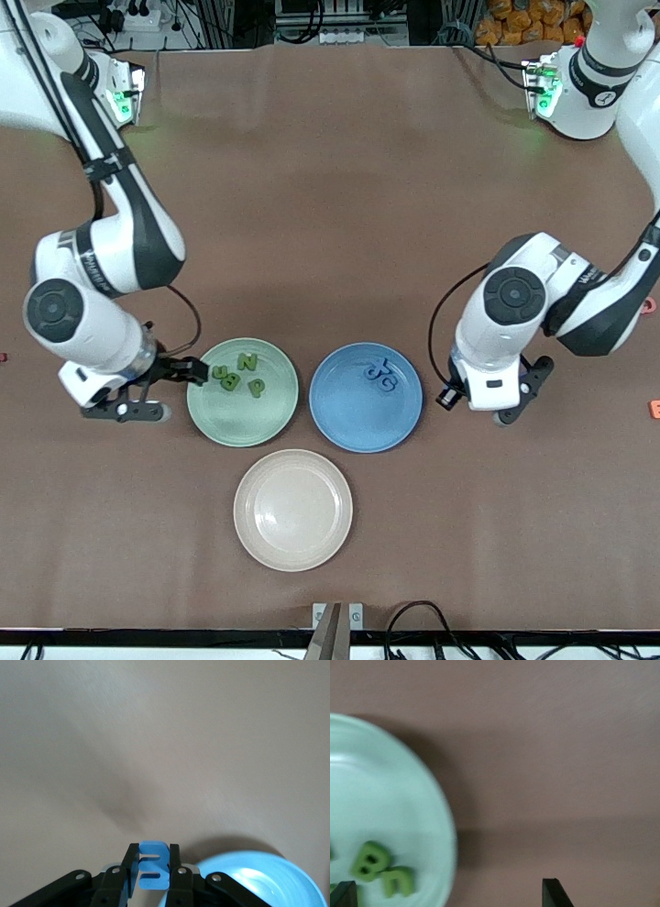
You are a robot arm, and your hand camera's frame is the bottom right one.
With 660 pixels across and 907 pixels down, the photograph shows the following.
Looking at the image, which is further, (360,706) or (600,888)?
(600,888)

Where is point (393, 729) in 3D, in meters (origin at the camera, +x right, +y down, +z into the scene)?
(-0.080, -0.042, 0.237)

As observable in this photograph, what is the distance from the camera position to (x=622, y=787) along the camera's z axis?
24.2 cm

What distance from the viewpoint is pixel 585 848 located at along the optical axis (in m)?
0.252

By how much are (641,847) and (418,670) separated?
0.217 metres

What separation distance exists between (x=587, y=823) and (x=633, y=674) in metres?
0.113

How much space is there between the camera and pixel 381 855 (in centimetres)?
24.6

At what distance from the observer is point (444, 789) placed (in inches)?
9.66

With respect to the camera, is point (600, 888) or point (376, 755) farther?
point (600, 888)

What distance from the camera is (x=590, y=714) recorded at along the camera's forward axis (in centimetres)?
23.2

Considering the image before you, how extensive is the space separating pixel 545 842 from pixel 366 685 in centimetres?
18.5

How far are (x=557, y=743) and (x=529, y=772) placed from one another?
29mm

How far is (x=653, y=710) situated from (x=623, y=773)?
0.049 m

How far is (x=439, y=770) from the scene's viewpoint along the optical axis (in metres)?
0.243

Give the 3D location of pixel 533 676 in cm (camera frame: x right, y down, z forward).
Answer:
(2.7, -7.8, 22.7)

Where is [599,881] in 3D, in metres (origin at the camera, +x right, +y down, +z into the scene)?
(0.082, 0.077, 0.257)

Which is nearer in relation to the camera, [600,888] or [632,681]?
[632,681]

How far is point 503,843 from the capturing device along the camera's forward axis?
9.97 inches

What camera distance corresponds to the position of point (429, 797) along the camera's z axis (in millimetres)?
233

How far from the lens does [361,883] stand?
25.8 centimetres

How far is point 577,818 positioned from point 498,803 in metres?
0.061
